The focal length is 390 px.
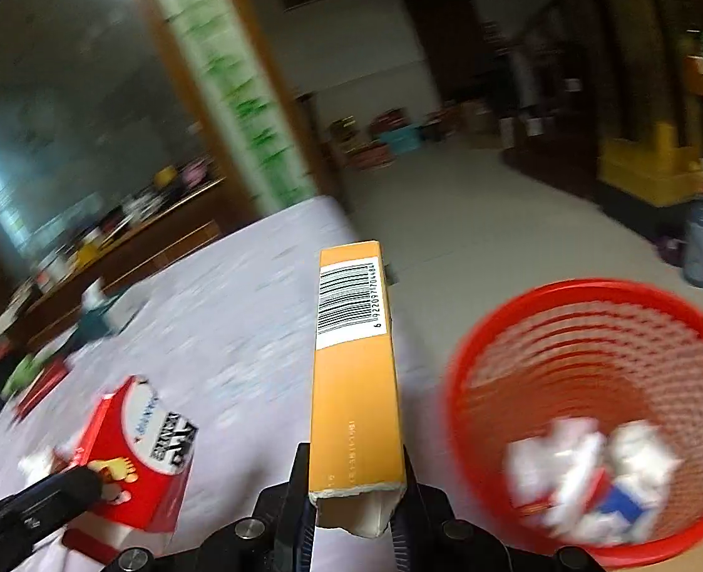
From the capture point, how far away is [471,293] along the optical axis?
5.372 ft

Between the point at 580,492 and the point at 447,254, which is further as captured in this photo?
the point at 447,254

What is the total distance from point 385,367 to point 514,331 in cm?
19.1

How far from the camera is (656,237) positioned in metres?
1.444

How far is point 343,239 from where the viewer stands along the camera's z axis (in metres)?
0.560

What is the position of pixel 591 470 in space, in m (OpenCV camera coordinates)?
(0.169, 0.119, 0.206)

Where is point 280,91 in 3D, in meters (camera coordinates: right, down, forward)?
(-0.212, -0.613, 1.079)

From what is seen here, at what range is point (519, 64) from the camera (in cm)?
246.5

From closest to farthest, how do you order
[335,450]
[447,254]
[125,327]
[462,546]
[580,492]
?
[462,546]
[335,450]
[580,492]
[125,327]
[447,254]

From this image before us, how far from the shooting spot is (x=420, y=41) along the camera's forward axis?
3.929m

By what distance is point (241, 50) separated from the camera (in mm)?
1093

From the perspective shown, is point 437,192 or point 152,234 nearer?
point 152,234

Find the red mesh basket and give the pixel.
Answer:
(607,423)

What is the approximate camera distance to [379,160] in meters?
4.102

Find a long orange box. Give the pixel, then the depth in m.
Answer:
[355, 374], 0.103 m

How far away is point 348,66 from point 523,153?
7.890 feet

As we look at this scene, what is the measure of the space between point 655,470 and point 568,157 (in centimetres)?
258.2

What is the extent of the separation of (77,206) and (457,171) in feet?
9.166

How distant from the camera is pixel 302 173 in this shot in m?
1.339
